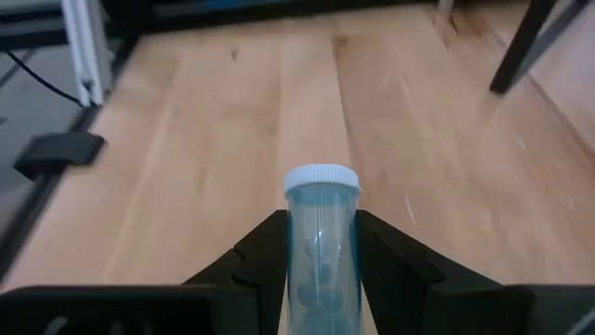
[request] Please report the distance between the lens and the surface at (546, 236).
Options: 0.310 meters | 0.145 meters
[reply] 0.145 meters
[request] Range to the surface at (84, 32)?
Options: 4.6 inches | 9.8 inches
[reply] 9.8 inches
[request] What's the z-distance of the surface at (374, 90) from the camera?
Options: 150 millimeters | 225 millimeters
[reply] 225 millimeters
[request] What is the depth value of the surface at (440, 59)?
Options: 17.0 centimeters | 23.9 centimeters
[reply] 23.9 centimeters
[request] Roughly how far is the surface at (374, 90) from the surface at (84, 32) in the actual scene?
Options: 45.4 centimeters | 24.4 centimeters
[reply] 24.4 centimeters
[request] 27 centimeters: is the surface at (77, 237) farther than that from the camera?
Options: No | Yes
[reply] No
